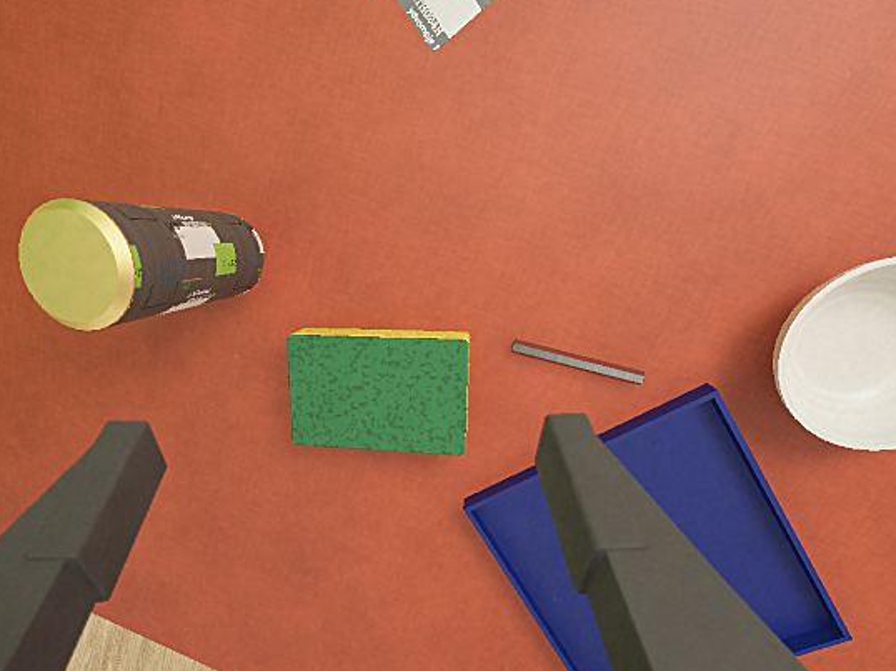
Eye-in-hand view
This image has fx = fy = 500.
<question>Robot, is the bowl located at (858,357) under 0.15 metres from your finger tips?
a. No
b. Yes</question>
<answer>a</answer>
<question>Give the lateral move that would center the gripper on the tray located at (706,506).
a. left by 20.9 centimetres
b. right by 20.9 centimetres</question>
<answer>b</answer>
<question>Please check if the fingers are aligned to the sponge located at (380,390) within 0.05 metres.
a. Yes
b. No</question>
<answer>b</answer>
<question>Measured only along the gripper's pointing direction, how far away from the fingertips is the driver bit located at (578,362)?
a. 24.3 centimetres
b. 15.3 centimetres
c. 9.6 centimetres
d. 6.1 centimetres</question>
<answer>b</answer>
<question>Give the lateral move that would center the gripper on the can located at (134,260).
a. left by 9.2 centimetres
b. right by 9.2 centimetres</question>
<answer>a</answer>
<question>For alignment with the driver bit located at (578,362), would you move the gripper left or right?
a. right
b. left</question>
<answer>a</answer>
